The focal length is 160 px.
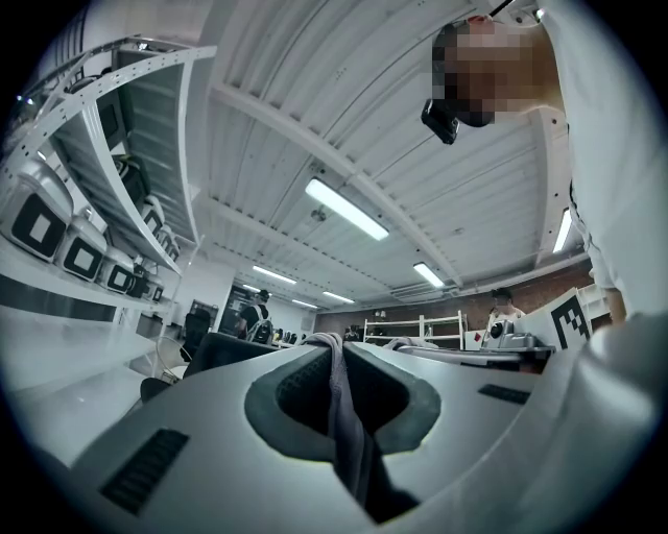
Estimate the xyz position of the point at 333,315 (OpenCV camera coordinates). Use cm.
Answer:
(-4.8, 167.7, 502.6)

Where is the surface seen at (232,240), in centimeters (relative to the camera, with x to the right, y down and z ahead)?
(-251.5, -59.3, 344.7)

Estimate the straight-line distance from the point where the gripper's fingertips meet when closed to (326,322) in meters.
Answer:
5.210

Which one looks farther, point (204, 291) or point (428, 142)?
point (204, 291)

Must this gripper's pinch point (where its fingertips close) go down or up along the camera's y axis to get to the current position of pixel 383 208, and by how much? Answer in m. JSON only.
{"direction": "up", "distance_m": 0.744}

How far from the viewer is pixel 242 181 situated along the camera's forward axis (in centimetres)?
194.9

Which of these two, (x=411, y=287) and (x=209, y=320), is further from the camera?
(x=411, y=287)

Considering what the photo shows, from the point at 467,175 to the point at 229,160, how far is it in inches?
115.36

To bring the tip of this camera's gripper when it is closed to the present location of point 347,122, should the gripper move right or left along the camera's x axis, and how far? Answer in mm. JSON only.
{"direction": "right", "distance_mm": 105}

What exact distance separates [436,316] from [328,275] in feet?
10.446

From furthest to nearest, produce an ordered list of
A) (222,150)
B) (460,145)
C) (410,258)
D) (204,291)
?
(204,291), (410,258), (222,150), (460,145)

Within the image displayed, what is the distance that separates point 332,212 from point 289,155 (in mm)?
984

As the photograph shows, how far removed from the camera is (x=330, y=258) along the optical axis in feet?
11.570

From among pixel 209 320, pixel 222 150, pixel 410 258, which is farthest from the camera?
pixel 410 258

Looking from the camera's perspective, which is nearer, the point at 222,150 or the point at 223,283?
the point at 222,150

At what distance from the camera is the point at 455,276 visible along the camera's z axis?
10.257 ft

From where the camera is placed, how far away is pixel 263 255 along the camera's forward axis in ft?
12.733

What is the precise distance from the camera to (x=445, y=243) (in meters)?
2.452

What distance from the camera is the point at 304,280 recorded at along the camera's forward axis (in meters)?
4.668

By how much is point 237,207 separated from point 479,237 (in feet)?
13.861

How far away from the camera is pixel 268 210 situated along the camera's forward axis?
2.452m

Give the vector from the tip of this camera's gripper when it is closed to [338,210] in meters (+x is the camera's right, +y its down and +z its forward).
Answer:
(0.035, -0.678, 1.638)

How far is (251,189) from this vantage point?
2.070 meters

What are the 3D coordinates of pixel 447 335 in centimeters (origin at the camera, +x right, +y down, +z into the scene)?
(277.1, 175.4, 322.2)

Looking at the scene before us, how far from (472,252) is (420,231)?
4.629 ft

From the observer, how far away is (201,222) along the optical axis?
2881mm

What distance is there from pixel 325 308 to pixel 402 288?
2.419 m
